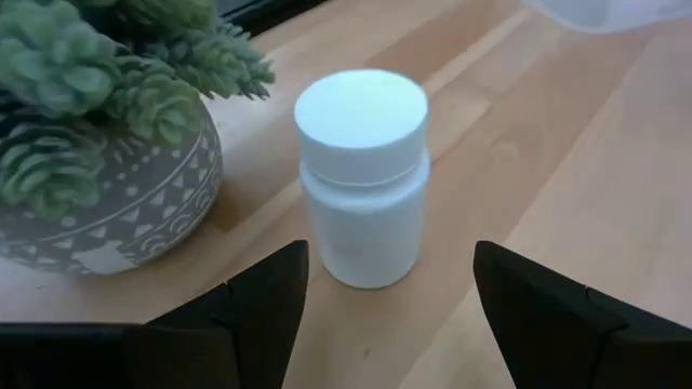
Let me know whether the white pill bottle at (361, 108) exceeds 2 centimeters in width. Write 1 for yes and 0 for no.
1
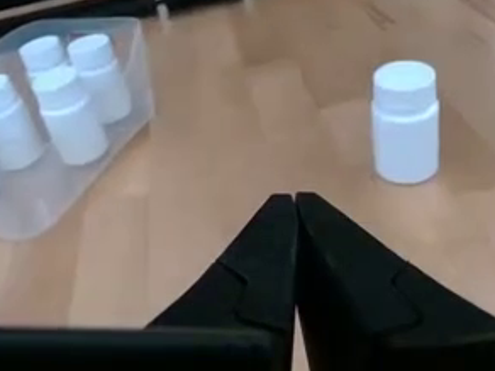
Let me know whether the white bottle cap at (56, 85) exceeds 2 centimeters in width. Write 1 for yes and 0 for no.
1
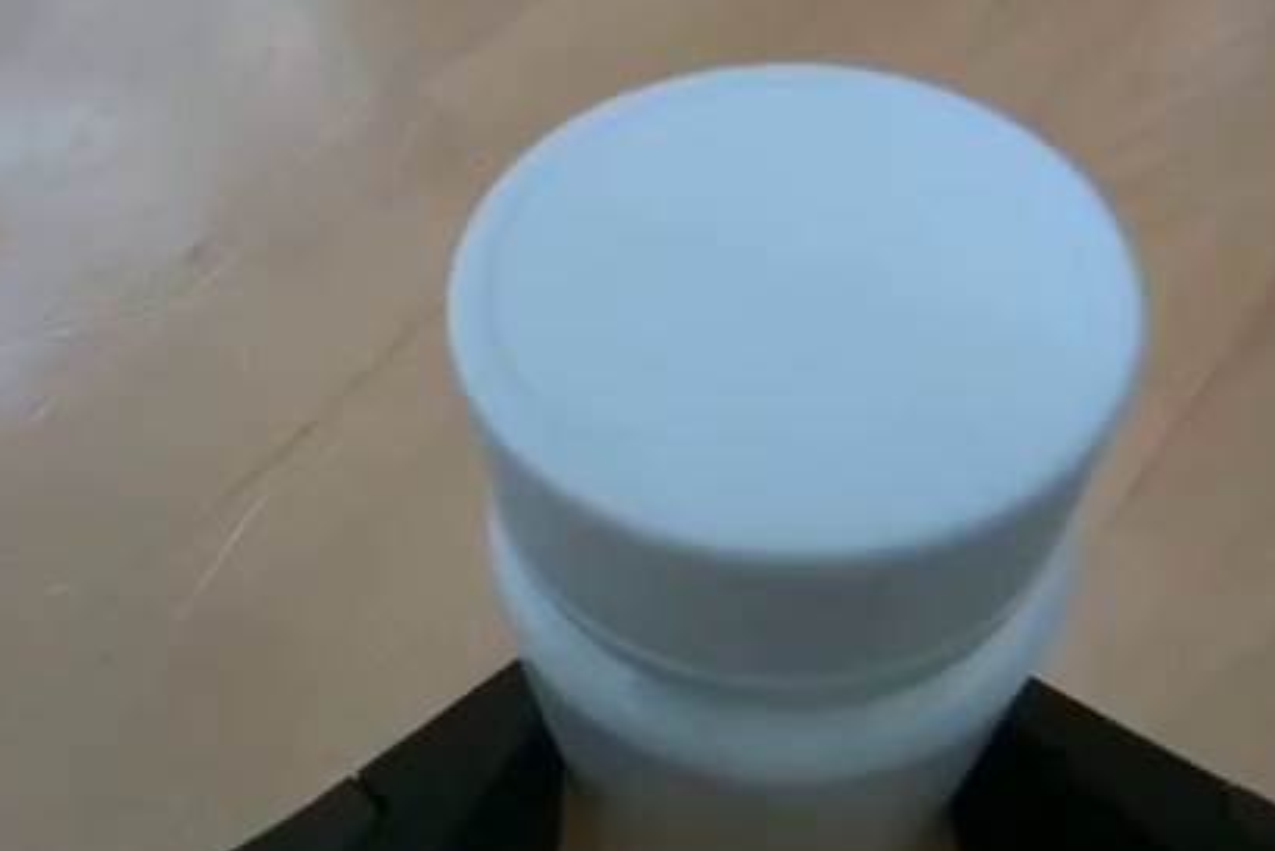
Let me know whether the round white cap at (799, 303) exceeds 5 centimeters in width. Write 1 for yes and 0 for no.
0
